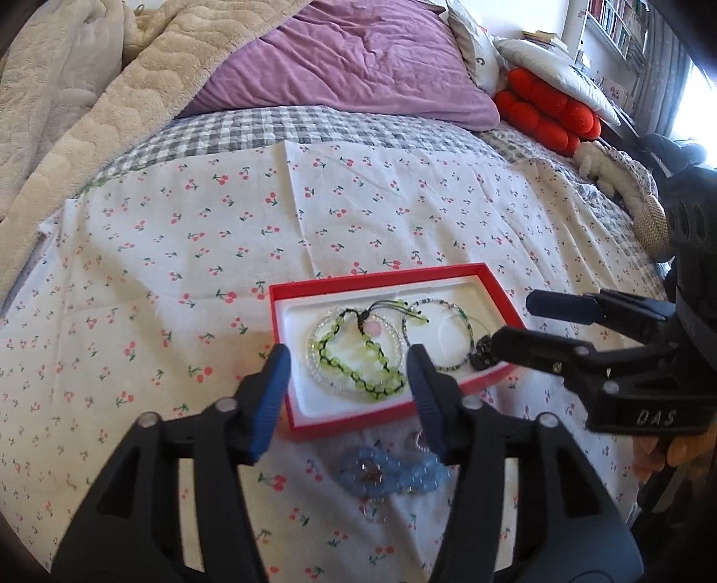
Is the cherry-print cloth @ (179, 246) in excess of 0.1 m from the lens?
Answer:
yes
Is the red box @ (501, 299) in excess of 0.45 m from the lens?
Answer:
no
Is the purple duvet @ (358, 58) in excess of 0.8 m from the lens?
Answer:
no
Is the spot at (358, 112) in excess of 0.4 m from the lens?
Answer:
yes
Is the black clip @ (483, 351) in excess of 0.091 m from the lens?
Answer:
yes
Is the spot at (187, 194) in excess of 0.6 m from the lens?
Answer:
no
